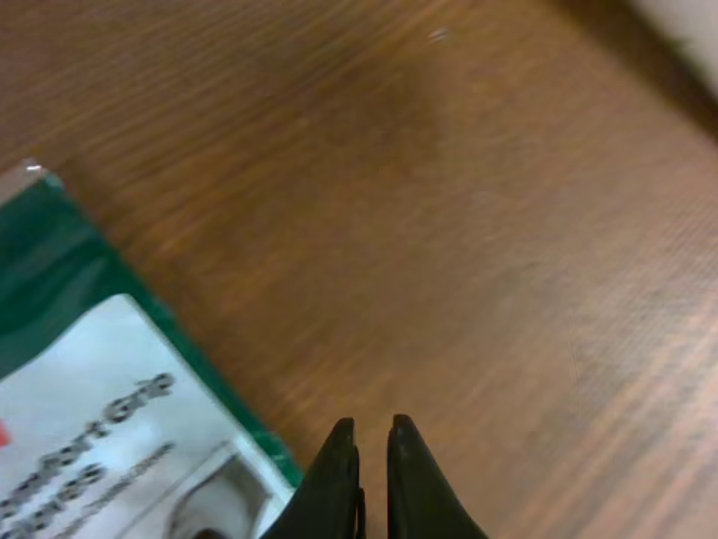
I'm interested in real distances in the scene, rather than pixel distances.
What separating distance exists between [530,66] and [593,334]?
0.346ft

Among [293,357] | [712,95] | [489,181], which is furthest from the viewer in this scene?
[712,95]

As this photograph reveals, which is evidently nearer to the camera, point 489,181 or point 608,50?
point 489,181

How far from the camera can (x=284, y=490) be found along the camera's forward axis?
124mm

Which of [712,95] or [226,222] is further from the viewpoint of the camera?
[712,95]

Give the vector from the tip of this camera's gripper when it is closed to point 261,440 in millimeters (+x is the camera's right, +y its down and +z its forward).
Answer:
(-29, 11, 34)

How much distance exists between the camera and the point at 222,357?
145 millimetres

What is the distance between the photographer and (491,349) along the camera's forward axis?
15.3cm

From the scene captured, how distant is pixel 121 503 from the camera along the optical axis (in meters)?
0.119

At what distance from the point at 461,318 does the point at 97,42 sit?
15.6cm

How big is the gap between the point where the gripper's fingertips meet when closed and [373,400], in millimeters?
50

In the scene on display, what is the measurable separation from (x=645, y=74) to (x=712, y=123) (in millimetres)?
33

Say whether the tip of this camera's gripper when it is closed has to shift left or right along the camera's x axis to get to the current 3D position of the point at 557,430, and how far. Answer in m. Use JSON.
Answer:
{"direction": "right", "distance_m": 0.059}

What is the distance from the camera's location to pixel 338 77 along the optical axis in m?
0.177

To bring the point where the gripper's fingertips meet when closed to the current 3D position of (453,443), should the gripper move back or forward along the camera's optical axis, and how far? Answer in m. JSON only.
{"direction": "forward", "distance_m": 0.049}

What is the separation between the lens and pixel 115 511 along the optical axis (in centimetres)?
11.8

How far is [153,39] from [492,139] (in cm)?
12.6

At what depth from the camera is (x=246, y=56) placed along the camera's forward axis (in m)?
0.175

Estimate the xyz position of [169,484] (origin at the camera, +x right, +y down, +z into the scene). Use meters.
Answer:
(-0.047, 0.053, 0.121)

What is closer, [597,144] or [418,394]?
[418,394]

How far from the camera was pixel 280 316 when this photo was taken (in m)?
0.150

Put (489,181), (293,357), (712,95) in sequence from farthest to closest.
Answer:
(712,95) → (489,181) → (293,357)

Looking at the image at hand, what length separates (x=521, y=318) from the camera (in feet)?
0.515

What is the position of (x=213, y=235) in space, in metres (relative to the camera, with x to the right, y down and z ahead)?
(-0.046, -0.011, 0.155)

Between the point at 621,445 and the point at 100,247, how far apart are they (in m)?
0.167

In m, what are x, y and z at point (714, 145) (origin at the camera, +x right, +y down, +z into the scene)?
(0.140, -0.049, 0.184)

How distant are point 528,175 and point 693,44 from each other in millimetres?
93
